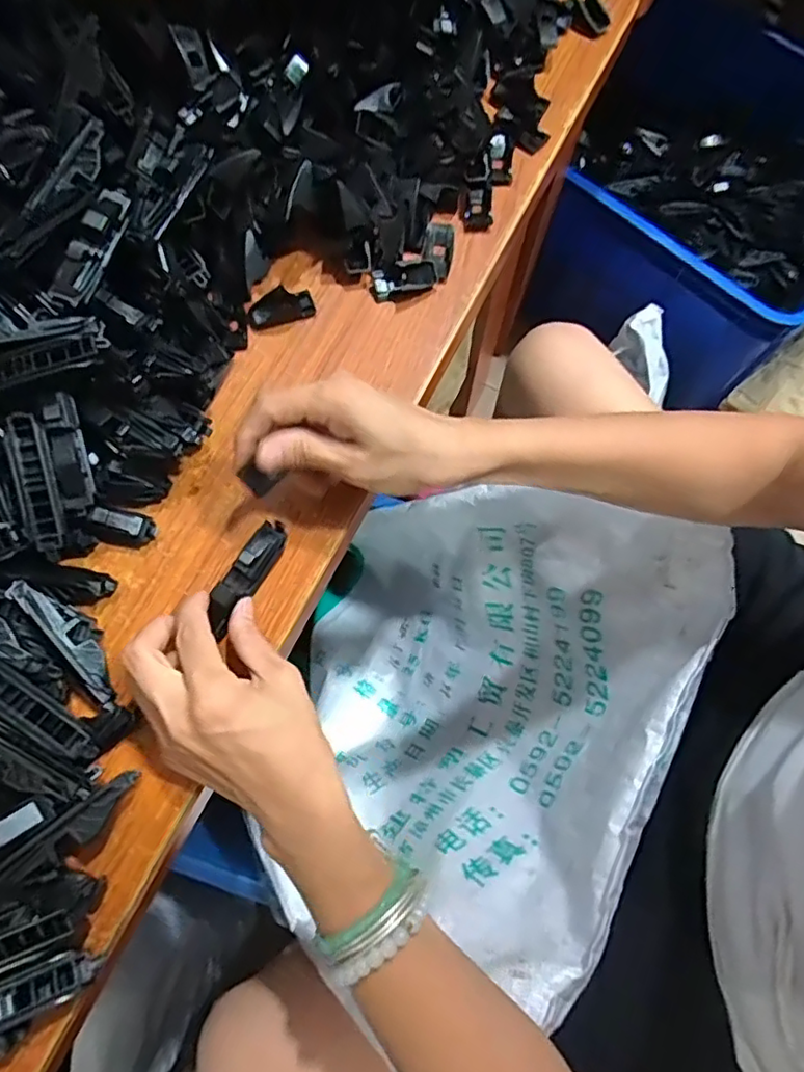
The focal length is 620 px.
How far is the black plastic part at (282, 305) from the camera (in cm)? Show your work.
Opposite edges: (247, 317), (313, 299)
Actual span ≈ 4.4 cm
Apparent span = √((313 − 247)² + (317 − 299)²) = 68 px
Distance from the camera = focal length × actual span ÷ apparent span = 620 × 4.4 ÷ 68 = 40.1 cm
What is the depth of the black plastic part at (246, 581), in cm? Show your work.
Opposite edges: (282, 524), (210, 626)
Actual span ≈ 7.0 cm
Apparent span = √((282 − 210)² + (626 − 524)²) = 125 px
Distance from the camera = focal length × actual span ÷ apparent span = 620 × 7.0 ÷ 125 = 34.7 cm
